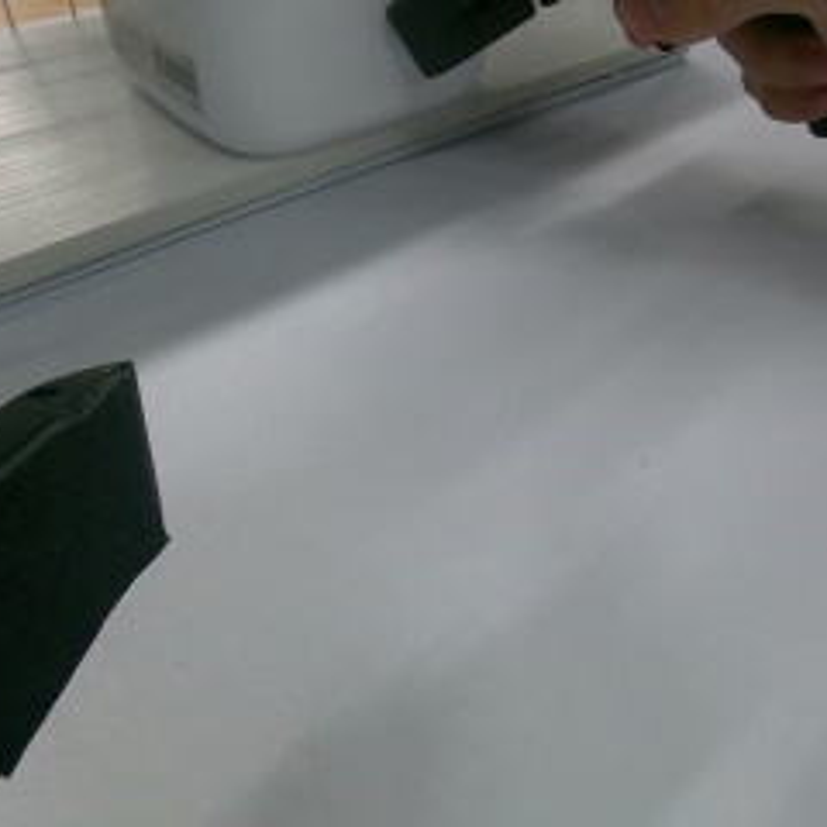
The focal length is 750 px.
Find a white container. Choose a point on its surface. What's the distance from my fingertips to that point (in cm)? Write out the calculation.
Where the fingertips would meet: at (521, 427), depth ≈ 11.2 cm
White container: at (284, 74), depth ≈ 22.3 cm
Ahead = object depth - fingertip depth = 22.3 - 11.2 = 11.1 cm
Right of the fingertips ≈ -6.1 cm
Down from the fingertips ≈ -10.4 cm
Distance = √(ahead² + right² + down²) = √(11.1² + (-6.1)² + (-10.4)²) = 16.4 cm
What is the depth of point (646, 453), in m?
0.19
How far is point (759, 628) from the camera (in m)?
0.16
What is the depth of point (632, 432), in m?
0.20
